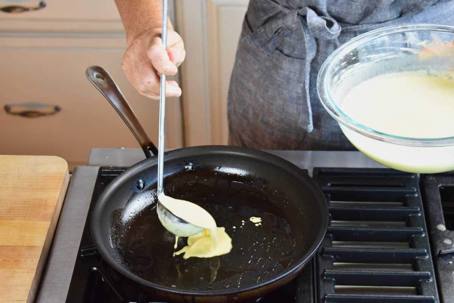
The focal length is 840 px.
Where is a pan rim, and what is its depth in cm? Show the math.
Position in the image: (206, 292)
Endpoints: (92, 229), (328, 214)
Apparent span = sqrt((328 - 92)^2 + (229 - 214)^2) = 236 px
Physical span: about 31.0 cm
Depth = focal length * physical span / apparent span = 840 * 31.0 / 236 = 110.3 cm
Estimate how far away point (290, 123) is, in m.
1.504
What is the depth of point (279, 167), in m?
1.260
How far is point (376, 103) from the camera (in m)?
1.232
